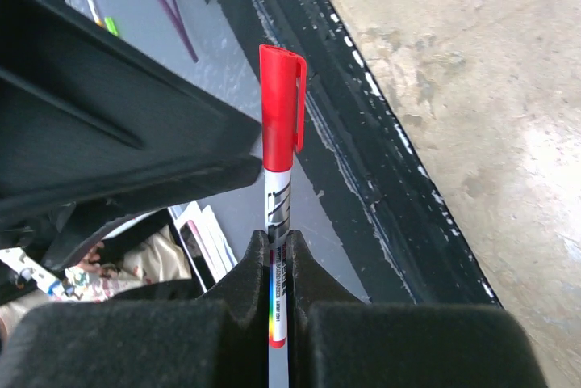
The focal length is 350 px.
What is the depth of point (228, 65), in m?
0.373
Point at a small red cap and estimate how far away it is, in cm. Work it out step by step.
Location: (282, 64)
Edges: (282, 49), (287, 170)
Apparent size = sqrt((287 - 282)^2 + (170 - 49)^2) = 121 px
True size ≈ 4.0 cm
Depth = focal length * true size / apparent size = 350 * 4.0 / 121 = 11.6 cm
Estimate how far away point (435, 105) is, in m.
0.216
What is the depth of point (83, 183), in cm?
9.7
